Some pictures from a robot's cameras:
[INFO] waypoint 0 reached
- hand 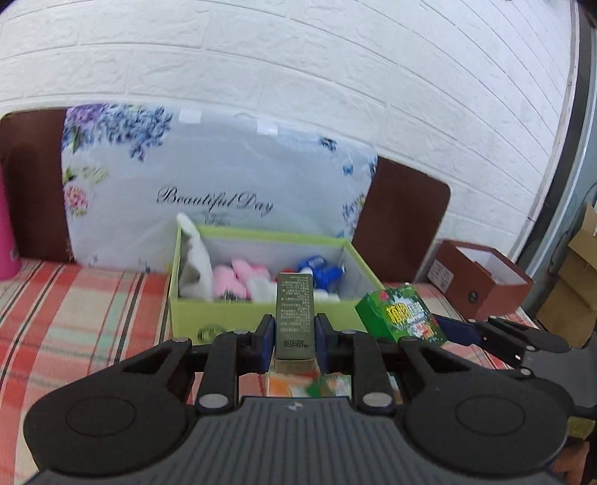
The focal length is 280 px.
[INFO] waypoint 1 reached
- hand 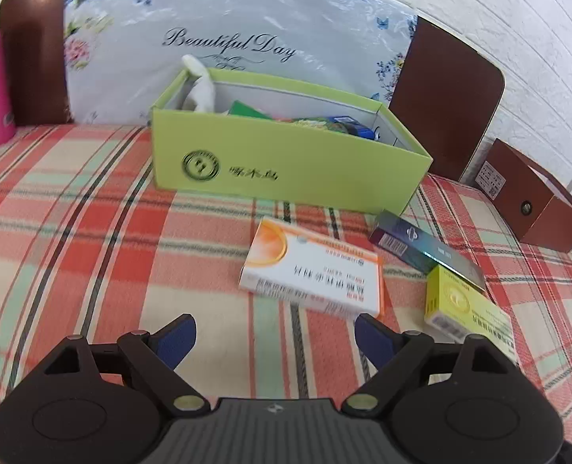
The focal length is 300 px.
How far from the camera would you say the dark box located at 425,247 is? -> 28.3 cm
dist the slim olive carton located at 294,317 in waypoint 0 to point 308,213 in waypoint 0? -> 31.6 cm
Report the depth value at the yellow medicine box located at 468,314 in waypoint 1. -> 21.4 cm
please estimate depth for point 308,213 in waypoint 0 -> 43.9 cm
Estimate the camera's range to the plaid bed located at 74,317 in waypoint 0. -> 27.8 cm
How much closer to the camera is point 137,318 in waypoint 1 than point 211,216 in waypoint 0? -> 21.7 cm
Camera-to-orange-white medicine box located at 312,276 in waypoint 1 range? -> 22.1 cm
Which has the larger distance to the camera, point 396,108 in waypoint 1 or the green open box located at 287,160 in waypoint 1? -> point 396,108 in waypoint 1
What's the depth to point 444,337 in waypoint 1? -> 22.2 cm
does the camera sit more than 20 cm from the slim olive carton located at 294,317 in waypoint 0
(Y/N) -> N
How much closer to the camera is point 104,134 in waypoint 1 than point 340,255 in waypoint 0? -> 15.1 cm
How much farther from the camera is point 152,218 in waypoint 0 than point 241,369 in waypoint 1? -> 19.4 cm
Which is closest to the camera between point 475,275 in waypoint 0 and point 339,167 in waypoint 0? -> point 339,167 in waypoint 0
